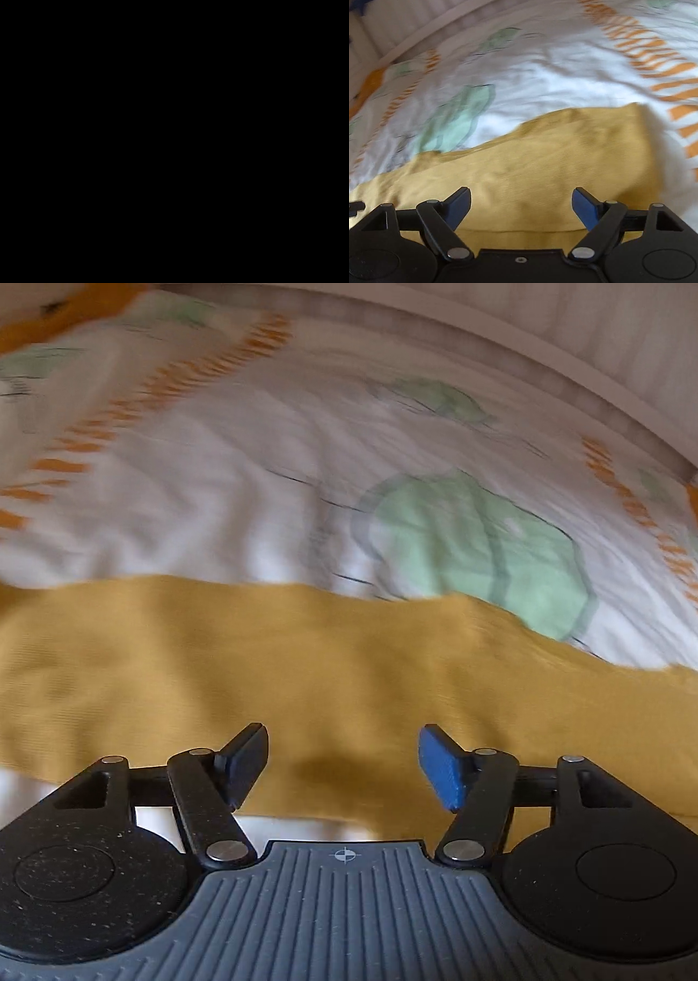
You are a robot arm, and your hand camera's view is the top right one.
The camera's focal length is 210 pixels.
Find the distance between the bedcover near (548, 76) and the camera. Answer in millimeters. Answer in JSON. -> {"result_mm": 366}
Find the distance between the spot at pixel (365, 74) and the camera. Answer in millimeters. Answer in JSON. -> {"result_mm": 1036}
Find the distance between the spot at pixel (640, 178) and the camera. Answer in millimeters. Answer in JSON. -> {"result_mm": 159}
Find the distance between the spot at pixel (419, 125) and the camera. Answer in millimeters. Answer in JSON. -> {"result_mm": 508}
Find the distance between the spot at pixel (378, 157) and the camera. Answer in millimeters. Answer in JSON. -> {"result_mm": 474}
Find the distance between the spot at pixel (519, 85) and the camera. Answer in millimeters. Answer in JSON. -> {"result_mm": 395}
